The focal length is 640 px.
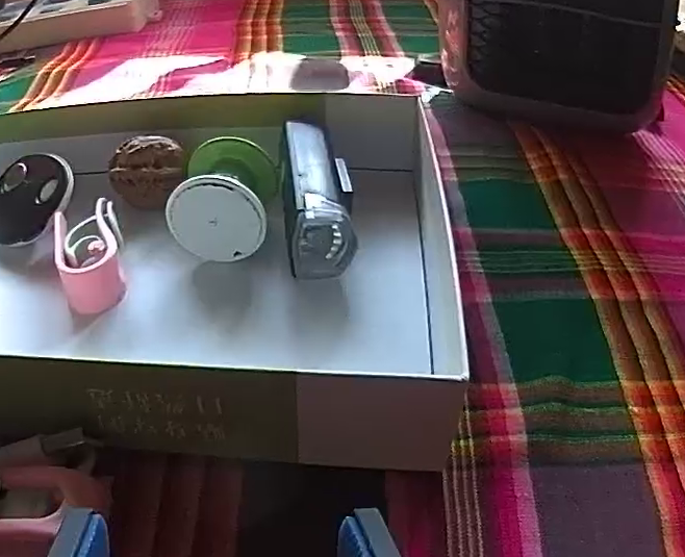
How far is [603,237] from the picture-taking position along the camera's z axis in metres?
0.237

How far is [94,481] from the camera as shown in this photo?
13.5 cm

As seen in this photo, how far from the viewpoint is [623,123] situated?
0.954 ft

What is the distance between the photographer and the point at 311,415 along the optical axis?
0.467ft

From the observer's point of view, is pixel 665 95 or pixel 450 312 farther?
pixel 665 95

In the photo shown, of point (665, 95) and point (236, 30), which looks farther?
point (236, 30)

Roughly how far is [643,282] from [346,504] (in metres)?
0.139

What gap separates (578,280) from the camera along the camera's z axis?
0.216m

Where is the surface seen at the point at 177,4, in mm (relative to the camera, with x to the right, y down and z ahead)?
(-126, -231, 486)

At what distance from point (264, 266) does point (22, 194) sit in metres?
0.101

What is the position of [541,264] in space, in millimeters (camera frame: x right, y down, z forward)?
(72, -6, 223)

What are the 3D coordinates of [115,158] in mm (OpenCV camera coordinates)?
(-84, -47, 231)

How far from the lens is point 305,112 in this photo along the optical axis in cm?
24.8

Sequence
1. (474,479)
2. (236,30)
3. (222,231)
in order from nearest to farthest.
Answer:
(474,479)
(222,231)
(236,30)

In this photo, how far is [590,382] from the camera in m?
0.182

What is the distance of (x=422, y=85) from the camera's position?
33.3 centimetres

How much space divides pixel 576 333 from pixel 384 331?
0.063 meters

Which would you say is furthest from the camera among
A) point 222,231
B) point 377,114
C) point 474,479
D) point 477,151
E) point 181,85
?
point 181,85

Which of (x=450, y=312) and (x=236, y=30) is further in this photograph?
(x=236, y=30)

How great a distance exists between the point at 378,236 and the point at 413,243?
13 mm

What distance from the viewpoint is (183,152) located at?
239 mm

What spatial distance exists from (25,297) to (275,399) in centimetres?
11.7

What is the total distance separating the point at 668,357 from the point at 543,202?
0.087 m
